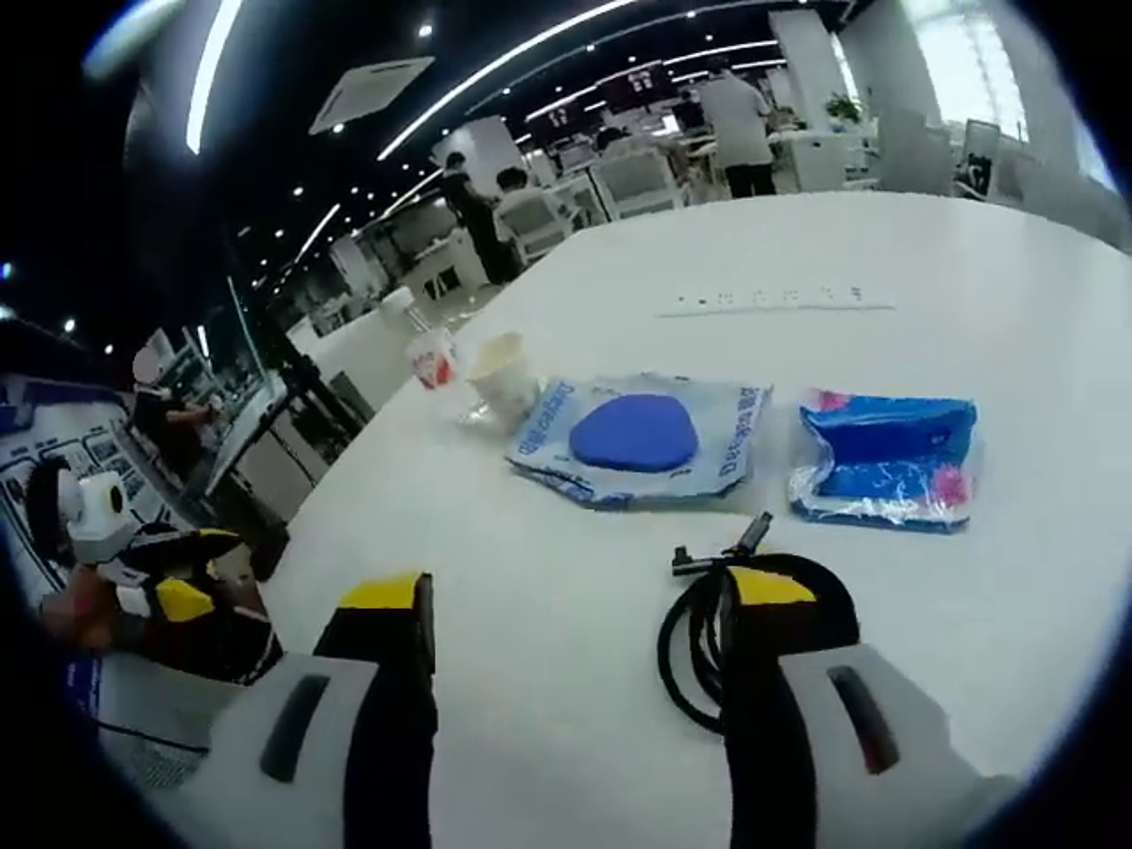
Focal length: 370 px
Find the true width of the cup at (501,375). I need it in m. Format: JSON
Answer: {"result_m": 0.051}
